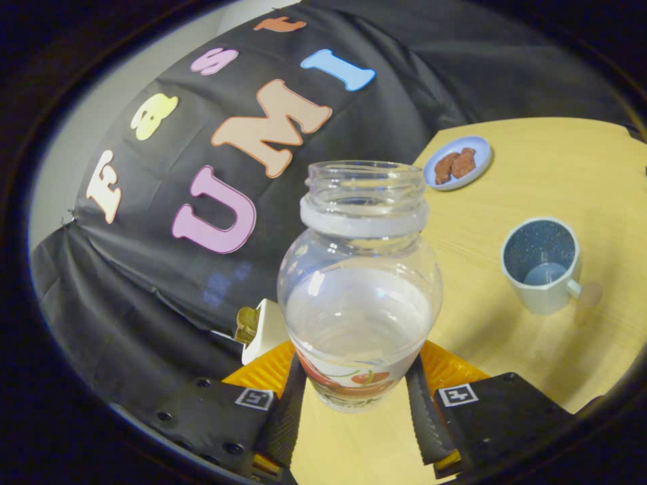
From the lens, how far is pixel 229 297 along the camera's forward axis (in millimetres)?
797

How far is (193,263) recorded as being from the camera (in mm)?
741

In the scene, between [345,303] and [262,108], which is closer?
[345,303]

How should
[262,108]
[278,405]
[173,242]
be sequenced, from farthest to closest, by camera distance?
[173,242] > [262,108] > [278,405]

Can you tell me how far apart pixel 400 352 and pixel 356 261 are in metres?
0.045

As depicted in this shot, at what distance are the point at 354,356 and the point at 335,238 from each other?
0.166 feet

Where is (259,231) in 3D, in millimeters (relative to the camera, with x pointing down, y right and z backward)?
(-45, -223, -747)

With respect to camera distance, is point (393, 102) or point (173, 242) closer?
point (393, 102)

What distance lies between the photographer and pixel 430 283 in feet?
0.240

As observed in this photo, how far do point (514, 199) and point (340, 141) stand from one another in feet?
1.914

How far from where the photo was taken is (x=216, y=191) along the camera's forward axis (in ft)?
2.229

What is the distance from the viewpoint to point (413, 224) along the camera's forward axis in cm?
6.7

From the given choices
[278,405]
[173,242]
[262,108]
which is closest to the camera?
[278,405]

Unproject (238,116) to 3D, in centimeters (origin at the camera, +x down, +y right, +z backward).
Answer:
(-49.2, -31.2, -60.2)

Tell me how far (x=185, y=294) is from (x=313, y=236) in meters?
0.923

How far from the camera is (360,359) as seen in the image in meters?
0.072

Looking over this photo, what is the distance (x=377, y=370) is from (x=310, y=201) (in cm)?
8.1

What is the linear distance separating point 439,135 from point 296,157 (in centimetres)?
53.9

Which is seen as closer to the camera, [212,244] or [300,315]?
[300,315]

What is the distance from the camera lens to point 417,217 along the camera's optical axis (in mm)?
67

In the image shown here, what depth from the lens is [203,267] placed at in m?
0.753

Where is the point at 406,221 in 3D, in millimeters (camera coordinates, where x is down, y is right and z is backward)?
(-8, 26, -65)

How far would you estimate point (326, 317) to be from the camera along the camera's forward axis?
0.073 m
